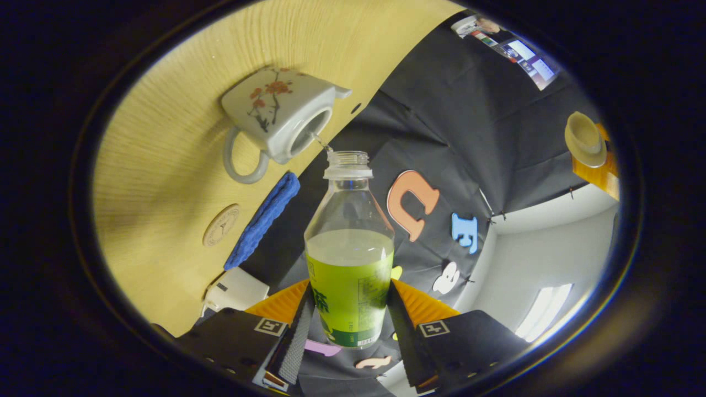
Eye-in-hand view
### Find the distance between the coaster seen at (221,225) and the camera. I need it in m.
0.260 m

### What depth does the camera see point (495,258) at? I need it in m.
1.977 m

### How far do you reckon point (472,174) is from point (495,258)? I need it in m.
2.008 m

